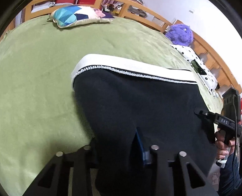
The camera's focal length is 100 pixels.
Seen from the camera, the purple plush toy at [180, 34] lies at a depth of 32.5 inches.
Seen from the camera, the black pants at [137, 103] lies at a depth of 5.3 inches.
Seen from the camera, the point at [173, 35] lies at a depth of 35.5 inches.
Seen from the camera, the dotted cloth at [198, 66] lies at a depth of 26.1 inches.
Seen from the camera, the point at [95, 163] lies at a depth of 2.3 inches.
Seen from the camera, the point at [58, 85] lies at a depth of 5.8 inches.
